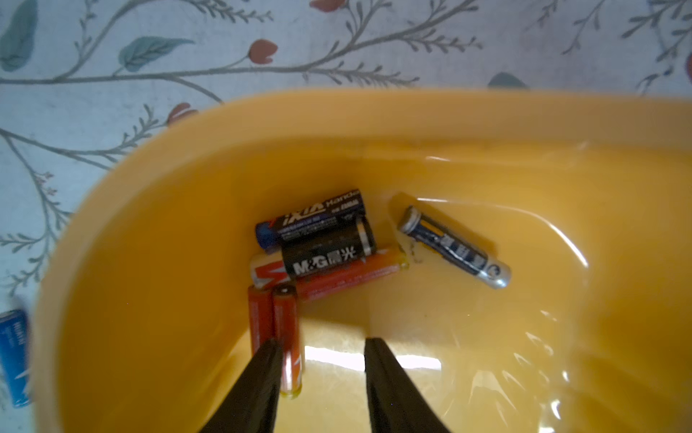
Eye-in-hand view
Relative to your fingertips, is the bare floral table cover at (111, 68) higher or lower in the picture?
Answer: higher
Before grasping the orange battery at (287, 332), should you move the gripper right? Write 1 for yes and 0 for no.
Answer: 0
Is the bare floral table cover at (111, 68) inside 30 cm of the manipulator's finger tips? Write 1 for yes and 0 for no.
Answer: 1
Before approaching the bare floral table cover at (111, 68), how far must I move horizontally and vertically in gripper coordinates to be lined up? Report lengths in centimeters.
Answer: 8.7 cm left, then 9.3 cm up
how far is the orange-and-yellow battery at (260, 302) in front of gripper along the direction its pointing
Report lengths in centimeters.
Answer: ~0.6 cm
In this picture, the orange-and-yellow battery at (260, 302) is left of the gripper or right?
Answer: left
